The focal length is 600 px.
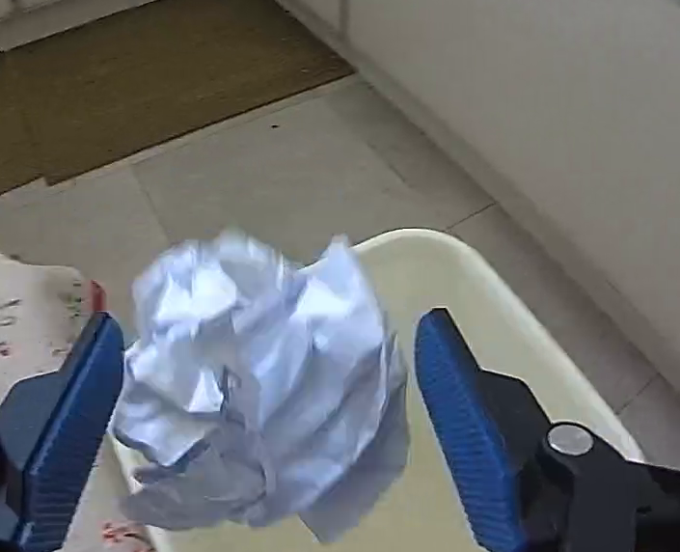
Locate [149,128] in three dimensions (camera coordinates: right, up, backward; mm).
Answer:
(-269, 206, -796)

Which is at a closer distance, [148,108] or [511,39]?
[511,39]

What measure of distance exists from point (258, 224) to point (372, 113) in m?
0.258

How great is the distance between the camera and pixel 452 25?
1.920 ft

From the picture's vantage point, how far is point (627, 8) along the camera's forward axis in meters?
0.394

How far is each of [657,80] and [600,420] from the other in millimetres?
275

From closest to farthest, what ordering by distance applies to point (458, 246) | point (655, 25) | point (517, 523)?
point (517, 523) → point (458, 246) → point (655, 25)

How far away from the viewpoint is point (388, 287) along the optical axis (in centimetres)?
37.2

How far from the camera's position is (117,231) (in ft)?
2.268

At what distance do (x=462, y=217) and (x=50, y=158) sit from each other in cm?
56.4

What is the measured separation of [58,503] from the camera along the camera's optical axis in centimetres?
7.4

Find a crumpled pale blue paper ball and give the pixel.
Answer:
(261,389)

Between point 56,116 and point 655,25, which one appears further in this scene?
point 56,116

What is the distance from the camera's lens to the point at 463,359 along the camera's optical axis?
102mm

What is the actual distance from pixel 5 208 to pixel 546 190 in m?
0.666

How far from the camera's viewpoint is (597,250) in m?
0.555

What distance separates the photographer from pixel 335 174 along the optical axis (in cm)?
76.2

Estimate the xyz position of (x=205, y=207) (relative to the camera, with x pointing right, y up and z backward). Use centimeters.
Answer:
(-16.5, 8.4, -72.1)
